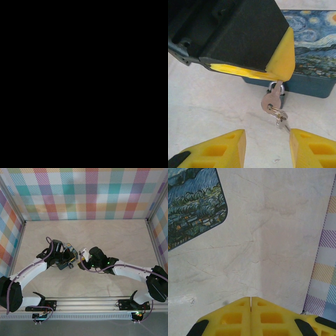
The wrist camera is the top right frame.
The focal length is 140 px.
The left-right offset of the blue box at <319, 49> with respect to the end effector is 75 mm to the right.
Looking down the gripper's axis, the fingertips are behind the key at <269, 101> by 24 mm.
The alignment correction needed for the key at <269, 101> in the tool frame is 2 mm to the right and 12 mm up.
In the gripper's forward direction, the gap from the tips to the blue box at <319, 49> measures 130 mm.
